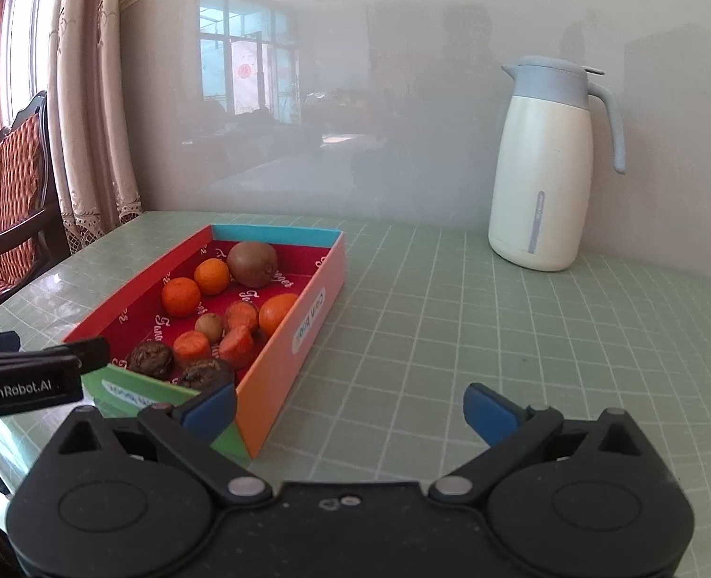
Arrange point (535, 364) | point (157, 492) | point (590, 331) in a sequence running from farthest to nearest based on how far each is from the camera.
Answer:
point (590, 331) → point (535, 364) → point (157, 492)

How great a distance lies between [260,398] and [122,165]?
709 mm

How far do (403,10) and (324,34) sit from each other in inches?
5.21

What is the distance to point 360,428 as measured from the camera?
220mm

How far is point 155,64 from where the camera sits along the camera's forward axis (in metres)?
0.55

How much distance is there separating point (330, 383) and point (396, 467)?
3.36 inches

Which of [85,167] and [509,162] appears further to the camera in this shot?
[85,167]

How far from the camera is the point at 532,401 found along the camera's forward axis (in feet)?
0.75

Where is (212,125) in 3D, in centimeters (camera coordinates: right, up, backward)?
(-27.4, 31.8, -58.9)

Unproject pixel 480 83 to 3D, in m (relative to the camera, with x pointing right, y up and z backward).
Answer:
(0.183, 0.302, -0.428)

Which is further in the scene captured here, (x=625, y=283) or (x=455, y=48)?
(x=455, y=48)

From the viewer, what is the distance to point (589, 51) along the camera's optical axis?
1.110 feet

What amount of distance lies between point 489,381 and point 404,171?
0.38 m

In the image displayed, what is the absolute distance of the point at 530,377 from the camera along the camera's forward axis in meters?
0.25

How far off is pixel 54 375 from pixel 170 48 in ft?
2.37

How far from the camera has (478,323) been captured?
318 mm

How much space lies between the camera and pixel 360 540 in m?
0.04

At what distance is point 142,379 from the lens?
17.3 cm

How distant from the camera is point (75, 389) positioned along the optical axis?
12.1cm

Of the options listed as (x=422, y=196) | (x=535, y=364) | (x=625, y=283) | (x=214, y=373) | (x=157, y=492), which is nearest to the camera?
(x=157, y=492)

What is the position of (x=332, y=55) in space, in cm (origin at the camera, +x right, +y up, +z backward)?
(-3.4, 37.3, -47.1)

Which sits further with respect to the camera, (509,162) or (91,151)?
(91,151)

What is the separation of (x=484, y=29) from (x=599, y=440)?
537 mm
